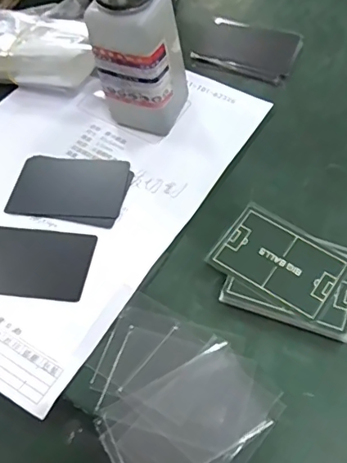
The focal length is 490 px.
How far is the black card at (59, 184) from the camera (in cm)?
38.0
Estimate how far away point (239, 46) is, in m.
0.45
